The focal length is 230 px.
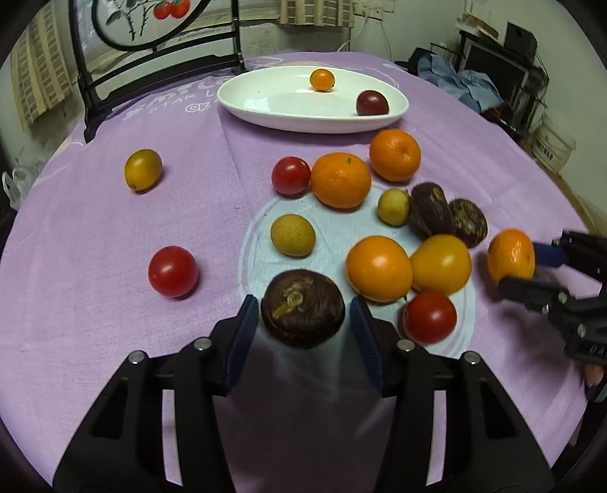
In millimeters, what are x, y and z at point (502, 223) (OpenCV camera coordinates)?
(198, -18, 168)

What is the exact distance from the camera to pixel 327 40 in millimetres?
834

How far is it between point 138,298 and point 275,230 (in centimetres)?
10.2

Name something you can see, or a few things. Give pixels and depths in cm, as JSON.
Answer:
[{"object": "dark brown mangosteen", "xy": [302, 308], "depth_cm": 10.1}, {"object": "red tomato", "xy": [173, 270], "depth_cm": 11.1}, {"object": "yellow-orange fruit", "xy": [143, 169], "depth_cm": 16.4}]

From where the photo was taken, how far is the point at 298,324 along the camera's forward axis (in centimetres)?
9.9

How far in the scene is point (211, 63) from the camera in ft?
1.136

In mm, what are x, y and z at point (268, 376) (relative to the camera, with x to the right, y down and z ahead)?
(-17, 68, 102)

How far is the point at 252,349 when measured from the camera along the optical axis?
11.0 centimetres

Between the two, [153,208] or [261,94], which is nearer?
[153,208]

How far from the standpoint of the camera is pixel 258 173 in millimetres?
189

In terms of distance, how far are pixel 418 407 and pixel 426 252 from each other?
0.091 meters

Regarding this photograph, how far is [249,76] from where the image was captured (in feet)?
0.976

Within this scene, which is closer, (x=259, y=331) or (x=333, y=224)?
(x=259, y=331)

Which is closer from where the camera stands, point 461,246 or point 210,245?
point 461,246

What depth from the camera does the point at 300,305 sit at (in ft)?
0.335

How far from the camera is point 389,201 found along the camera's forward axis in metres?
0.150

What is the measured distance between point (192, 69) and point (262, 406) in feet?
1.760
